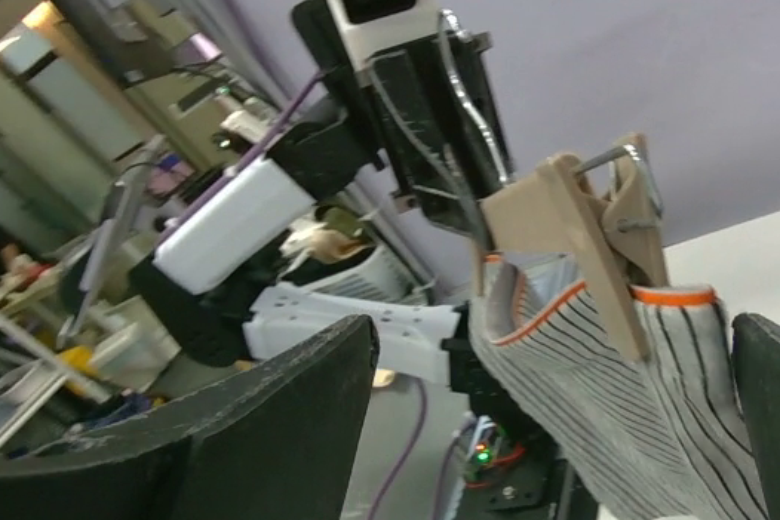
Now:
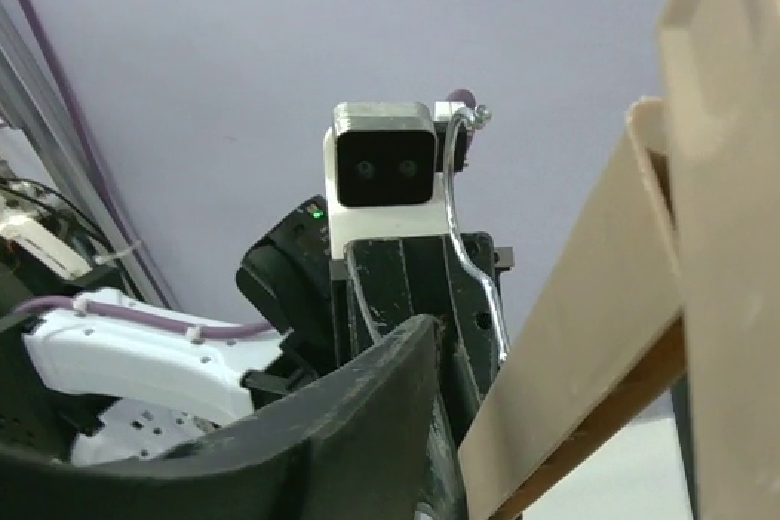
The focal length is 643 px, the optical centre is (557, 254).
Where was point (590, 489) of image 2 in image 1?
[719, 276]
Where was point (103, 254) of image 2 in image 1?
[275, 115]
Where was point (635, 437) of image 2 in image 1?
[766, 226]
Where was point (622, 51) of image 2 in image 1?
out of view
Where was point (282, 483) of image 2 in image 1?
on the gripper
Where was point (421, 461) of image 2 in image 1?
on the gripper
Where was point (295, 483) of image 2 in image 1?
on the gripper
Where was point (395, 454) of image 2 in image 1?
on the gripper
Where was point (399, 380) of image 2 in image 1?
on the gripper
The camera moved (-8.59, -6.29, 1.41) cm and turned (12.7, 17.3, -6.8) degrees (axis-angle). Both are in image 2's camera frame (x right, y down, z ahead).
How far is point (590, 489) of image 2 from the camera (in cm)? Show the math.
Match in image 1: (719, 276)
Lens distortion: small
Corrected for the turn = (719, 276) rotated by (-12.7, -17.3, 6.8) degrees = (511, 428)
Parallax in x = 511 − 590 = -79 px
Pixels from centre = 511 − 557 = -46 px
Depth = (focal length × move right − pixels from centre × move ahead) ÷ parallax = (643 × (-8.59) − (-46) × 1.41) ÷ (-79) = (-5523.37 − (-64.86)) ÷ (-79) = -5458.51 ÷ (-79) = 69.1 cm
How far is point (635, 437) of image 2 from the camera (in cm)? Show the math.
Match in image 1: (766, 226)
Lens distortion: small
Corrected for the turn = (766, 226) rotated by (-12.7, -17.3, 6.8) degrees = (560, 381)
Parallax in x = 560 − 635 = -75 px
Pixels from centre = 560 − 557 = 3 px
Depth = (focal length × move right − pixels from centre × move ahead) ÷ parallax = (643 × (-8.59) − 3 × 1.41) ÷ (-75) = (-5523.37 − 4.23) ÷ (-75) = -5527.6 ÷ (-75) = 73.7 cm
